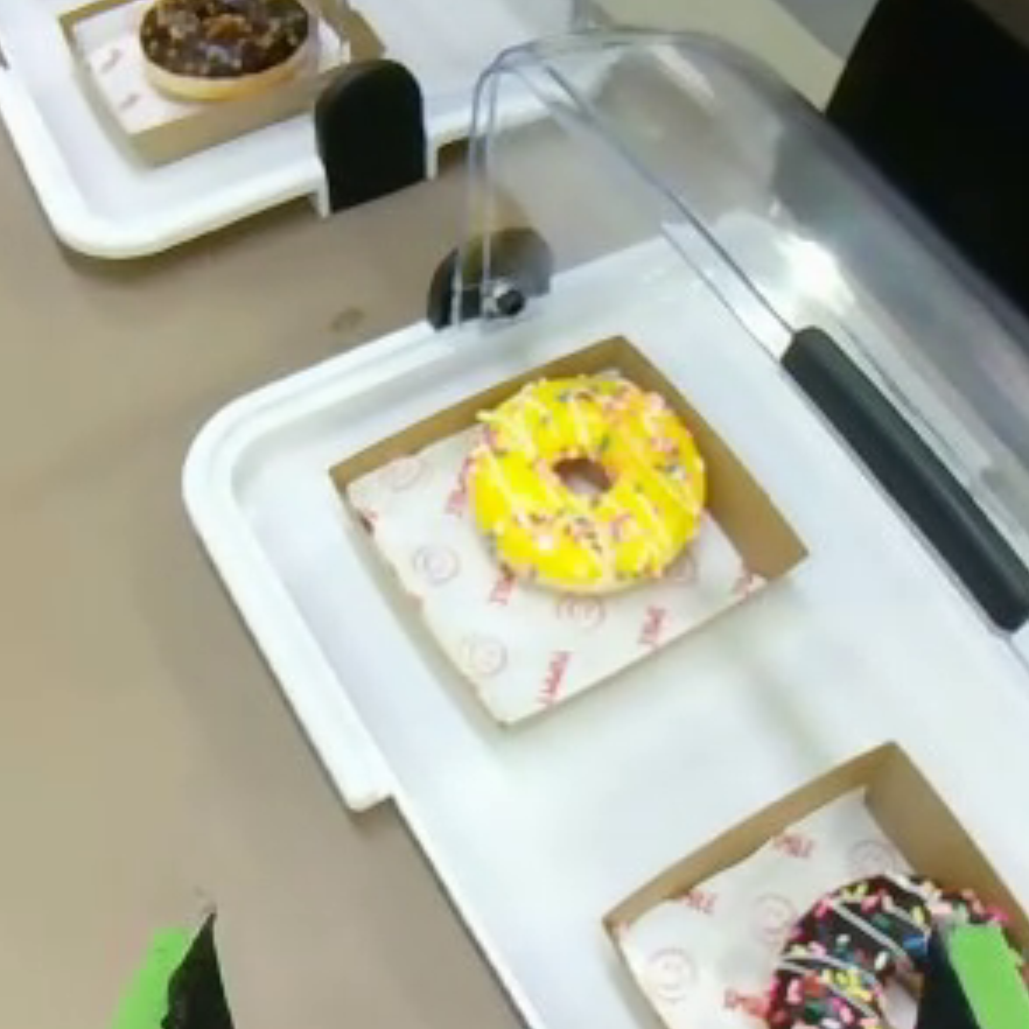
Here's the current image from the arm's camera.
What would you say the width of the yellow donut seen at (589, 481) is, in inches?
It's about 3.6 in across.

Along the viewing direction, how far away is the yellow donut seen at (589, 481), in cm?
51.1 cm, roughly.

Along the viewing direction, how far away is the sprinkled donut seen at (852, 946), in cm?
About 40.3 cm.

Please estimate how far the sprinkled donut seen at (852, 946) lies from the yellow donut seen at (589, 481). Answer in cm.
About 21.3 cm, straight-line.

